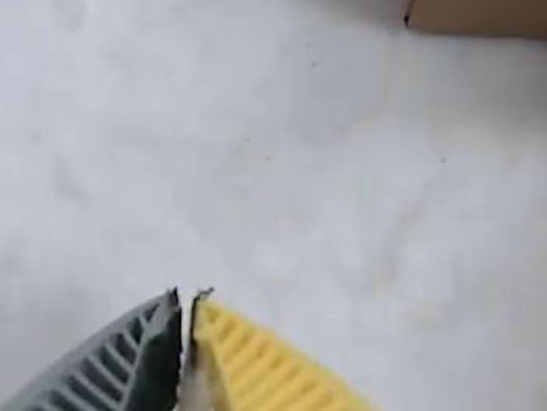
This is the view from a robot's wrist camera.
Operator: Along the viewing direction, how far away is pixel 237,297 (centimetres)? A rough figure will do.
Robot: Approximately 18 cm.
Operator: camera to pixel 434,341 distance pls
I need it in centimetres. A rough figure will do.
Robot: Approximately 17 cm.
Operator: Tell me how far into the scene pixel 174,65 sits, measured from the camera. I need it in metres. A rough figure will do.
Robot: Approximately 0.20 m.
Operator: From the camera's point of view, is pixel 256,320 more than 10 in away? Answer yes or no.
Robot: No.
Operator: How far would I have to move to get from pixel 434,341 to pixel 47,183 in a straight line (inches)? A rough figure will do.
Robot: Approximately 4 in.
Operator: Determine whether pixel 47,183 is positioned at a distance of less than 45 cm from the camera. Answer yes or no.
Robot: Yes.
